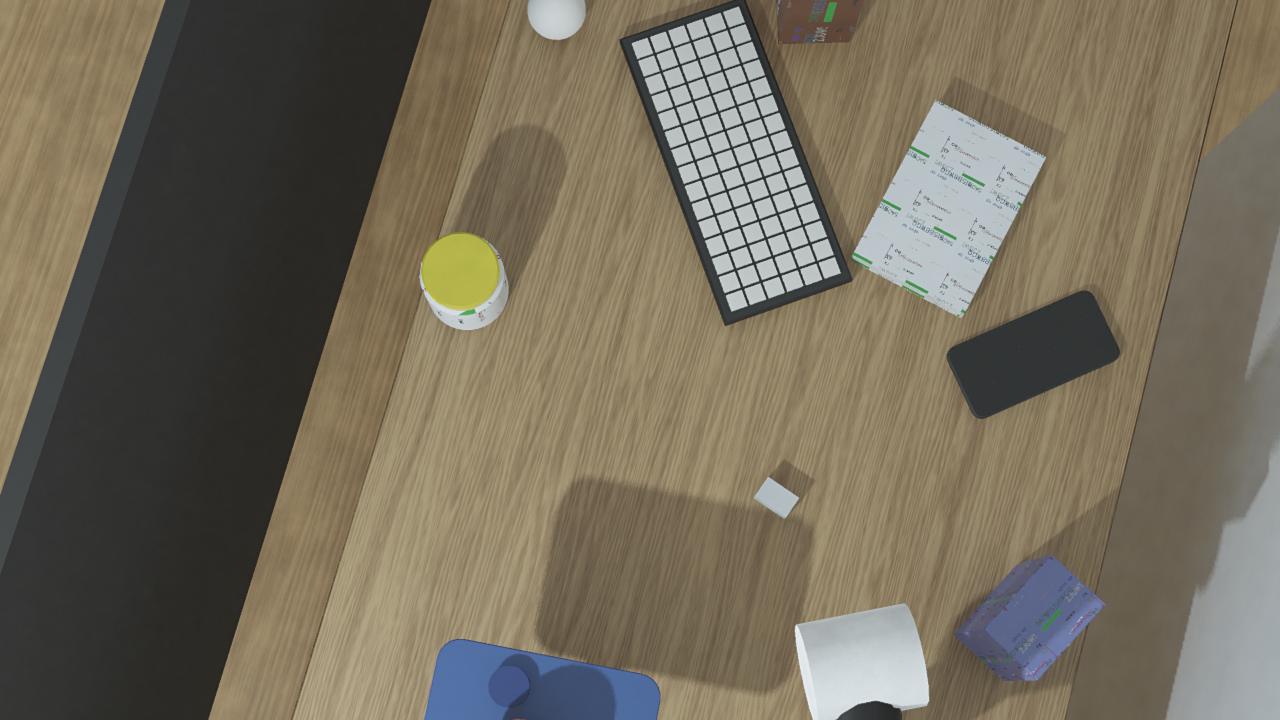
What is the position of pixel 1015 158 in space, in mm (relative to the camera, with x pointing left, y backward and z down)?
(-362, -1914, -194)

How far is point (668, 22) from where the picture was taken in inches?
76.53

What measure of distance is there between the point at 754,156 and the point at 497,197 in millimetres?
252

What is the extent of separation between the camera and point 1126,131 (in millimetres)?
1942

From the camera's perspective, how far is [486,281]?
181.1 cm

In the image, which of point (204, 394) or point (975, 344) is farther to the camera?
point (204, 394)

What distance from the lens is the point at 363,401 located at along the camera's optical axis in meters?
2.56

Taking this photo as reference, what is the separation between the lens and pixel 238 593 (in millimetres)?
2460

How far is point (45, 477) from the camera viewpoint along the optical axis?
1.59 m

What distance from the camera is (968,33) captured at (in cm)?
195.7

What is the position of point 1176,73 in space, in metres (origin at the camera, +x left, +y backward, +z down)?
(-0.527, -1.952, -0.282)

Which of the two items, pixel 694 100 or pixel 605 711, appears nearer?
pixel 605 711

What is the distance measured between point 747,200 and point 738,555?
1.115 feet

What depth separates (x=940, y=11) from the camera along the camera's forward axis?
196.1 cm

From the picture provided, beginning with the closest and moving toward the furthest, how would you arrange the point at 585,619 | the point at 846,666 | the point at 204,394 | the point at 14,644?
1. the point at 846,666
2. the point at 14,644
3. the point at 585,619
4. the point at 204,394

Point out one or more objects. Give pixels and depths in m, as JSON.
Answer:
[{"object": "book", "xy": [948, 209], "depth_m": 1.905}, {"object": "block", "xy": [776, 498], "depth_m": 1.860}]

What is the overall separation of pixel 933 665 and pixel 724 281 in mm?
411

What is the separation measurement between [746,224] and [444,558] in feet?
1.41
